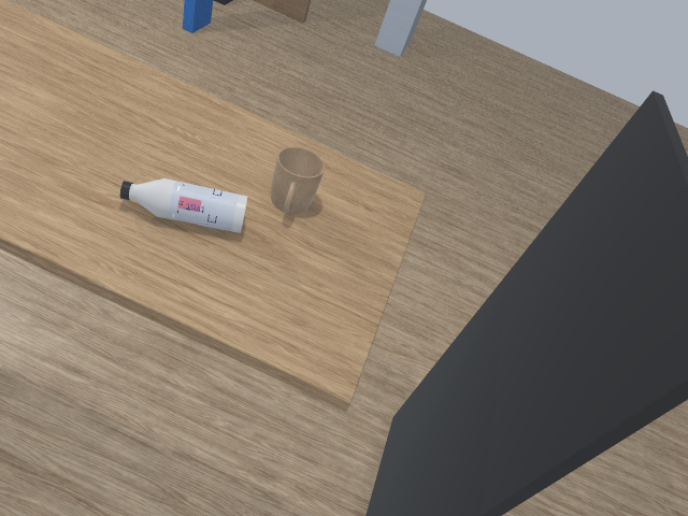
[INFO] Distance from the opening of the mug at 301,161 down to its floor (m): 0.087 meters
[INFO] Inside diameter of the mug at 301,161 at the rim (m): 0.084 meters
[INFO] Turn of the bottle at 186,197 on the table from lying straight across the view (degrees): 1°
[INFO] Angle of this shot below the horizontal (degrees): 43°
